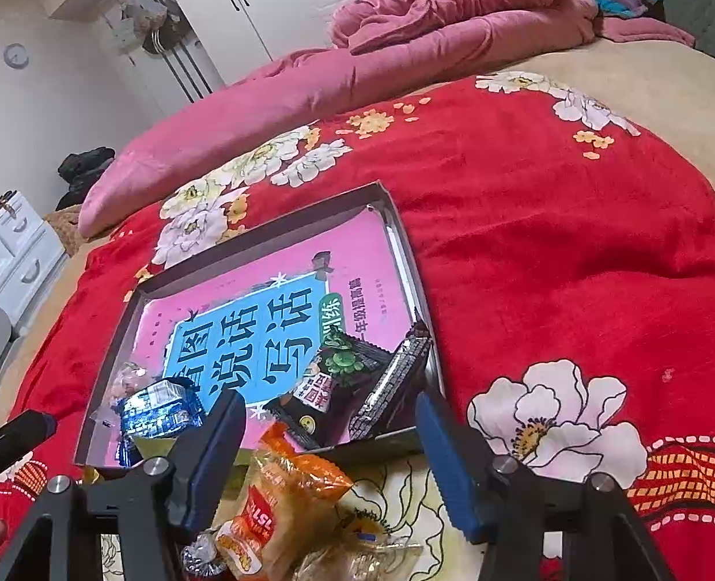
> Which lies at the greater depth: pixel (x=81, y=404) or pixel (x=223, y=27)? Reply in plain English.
Pixel (x=223, y=27) is deeper.
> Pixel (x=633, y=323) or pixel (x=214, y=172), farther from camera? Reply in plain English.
My answer is pixel (x=214, y=172).
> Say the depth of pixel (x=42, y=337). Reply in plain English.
Somewhere near 18.7 inches.
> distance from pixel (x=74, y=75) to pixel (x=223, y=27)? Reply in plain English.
It's about 50.5 inches.
